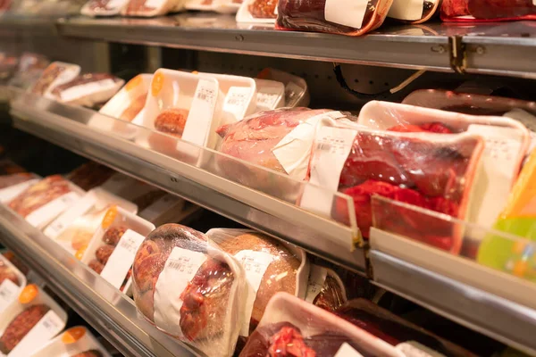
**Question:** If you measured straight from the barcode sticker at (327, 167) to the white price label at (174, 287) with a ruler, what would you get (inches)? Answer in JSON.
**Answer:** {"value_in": 10.8}

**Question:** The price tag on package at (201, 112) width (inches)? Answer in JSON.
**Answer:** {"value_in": 1.5}

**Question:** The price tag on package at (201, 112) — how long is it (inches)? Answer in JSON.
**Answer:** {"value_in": 4.9}

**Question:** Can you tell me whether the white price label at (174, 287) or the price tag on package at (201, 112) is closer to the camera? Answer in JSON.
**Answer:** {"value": "white price label"}

